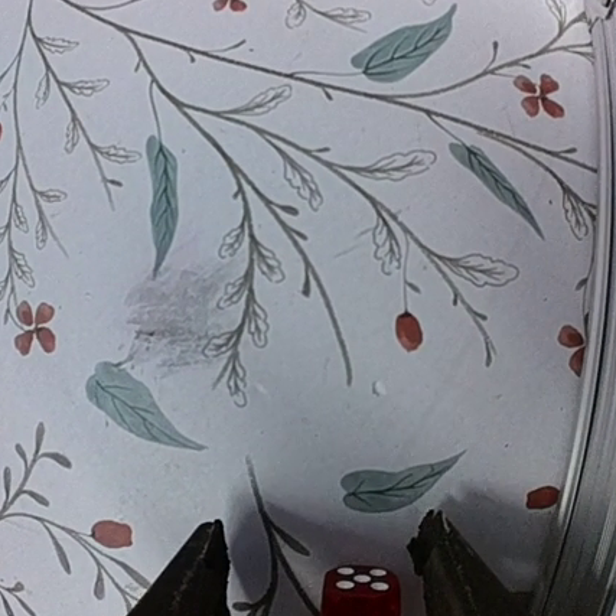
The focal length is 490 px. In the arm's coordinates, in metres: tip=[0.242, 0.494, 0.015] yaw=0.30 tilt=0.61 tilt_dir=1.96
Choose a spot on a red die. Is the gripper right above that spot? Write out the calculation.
Red die: at (361, 596)
Going straight down, the gripper lands at: (324, 537)
Error right in the image: about 0.008 m
Error up in the image: about -0.011 m
Image right, in the arm's axes = (cos(yaw), sin(yaw)) = (cos(0.30), sin(0.30)) = (0.955, 0.296)
Image up, in the arm's axes = (-sin(yaw), cos(yaw)) = (-0.296, 0.955)
Move = error right * image right + error up * image up = 0.008 * (0.955, 0.296) + (-0.011) * (-0.296, 0.955) = (0.011, -0.008) m
Target = tip + move = (0.242, 0.494) + (0.011, -0.008) = (0.253, 0.486) m
Distance to move = sqrt(0.011^2 + (-0.008)^2) = 0.014 m
Lined up (within 0.02 m)? 0.014 < 0.02, so yes
